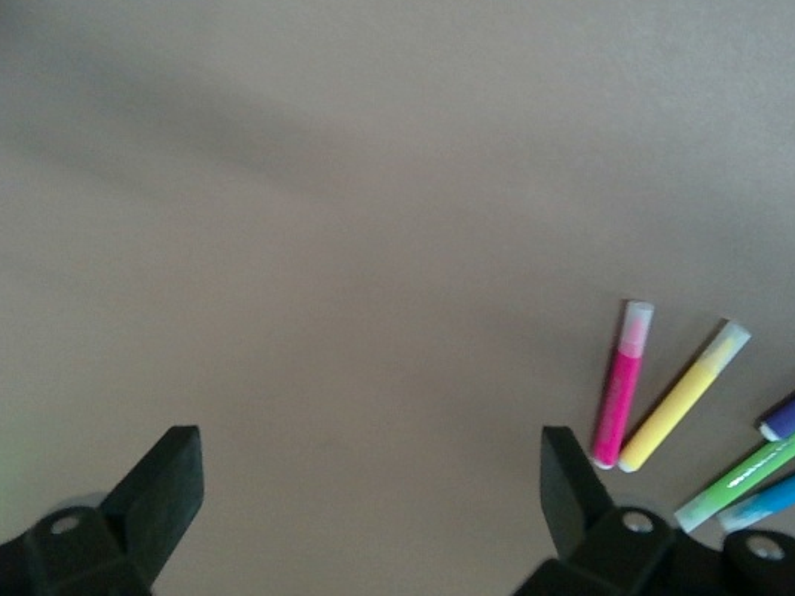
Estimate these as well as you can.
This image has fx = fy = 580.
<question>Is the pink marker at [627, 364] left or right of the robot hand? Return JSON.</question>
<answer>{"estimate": "right"}</answer>
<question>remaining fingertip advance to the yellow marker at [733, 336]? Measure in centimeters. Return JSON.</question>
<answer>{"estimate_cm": 20.2}</answer>
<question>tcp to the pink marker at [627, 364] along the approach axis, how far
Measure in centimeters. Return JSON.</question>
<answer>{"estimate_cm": 20.8}</answer>
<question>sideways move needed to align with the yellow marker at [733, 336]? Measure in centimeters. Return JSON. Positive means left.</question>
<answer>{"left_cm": -21.8}</answer>
